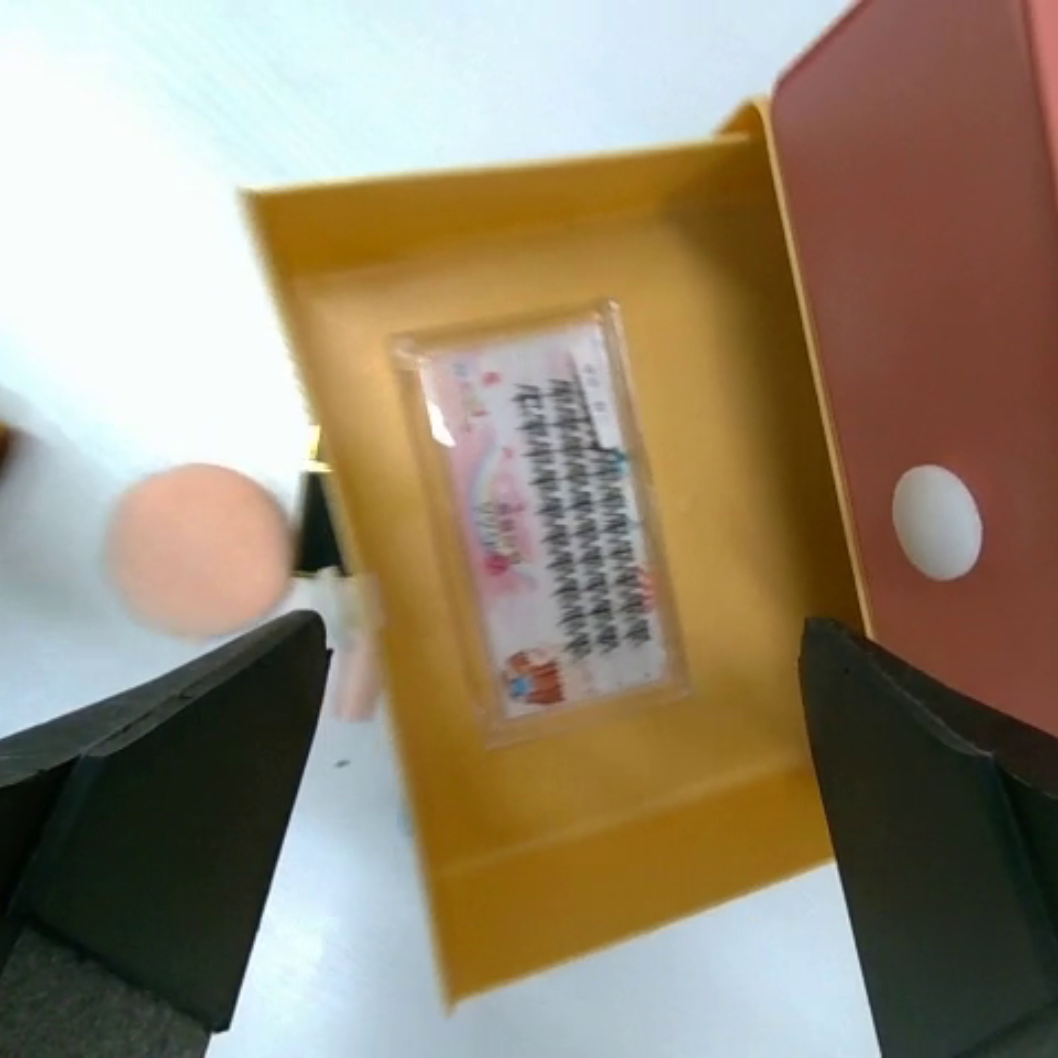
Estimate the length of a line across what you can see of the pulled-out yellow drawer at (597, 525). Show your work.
True size ≈ 18.1 cm
Opposite edges: (507, 166), (695, 914)
Size in the image = √((695 − 507)² + (914 − 166)²) = 771 px
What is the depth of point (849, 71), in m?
0.16
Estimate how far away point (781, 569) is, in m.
0.27
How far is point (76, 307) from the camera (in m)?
0.28
